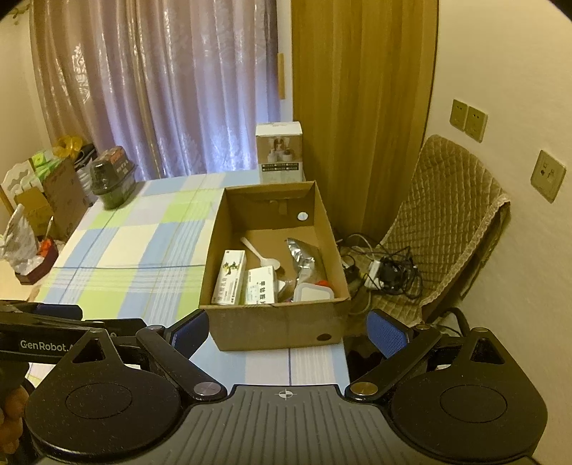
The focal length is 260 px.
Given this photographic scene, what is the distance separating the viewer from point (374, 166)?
95.3 cm

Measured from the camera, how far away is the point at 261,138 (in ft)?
2.314

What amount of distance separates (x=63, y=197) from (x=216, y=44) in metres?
1.276

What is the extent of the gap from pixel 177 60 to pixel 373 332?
1.785 metres

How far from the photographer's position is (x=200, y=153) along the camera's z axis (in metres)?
1.742

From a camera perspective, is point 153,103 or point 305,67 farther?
point 153,103

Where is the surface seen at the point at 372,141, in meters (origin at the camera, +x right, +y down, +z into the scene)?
(0.320, -0.386, 0.882)

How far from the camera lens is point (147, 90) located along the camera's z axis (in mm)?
1314

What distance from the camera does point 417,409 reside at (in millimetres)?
45

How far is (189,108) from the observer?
4.911ft

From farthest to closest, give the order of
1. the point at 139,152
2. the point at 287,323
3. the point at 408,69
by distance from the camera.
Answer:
the point at 139,152 > the point at 408,69 > the point at 287,323

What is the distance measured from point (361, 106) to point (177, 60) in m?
1.227

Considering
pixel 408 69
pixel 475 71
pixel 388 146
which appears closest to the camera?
pixel 475 71

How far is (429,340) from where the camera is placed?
7.6 centimetres

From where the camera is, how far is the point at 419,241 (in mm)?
853

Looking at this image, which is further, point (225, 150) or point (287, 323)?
point (225, 150)

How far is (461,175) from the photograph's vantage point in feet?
2.035

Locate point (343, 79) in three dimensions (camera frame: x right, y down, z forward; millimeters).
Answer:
(188, -540, 726)

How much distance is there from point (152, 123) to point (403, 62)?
151.0 cm

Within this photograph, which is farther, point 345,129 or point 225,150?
point 225,150

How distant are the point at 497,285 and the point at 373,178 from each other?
2.034 feet

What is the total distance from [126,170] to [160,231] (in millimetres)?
318

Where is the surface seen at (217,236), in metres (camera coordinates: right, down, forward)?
(-0.128, -0.022, 0.505)
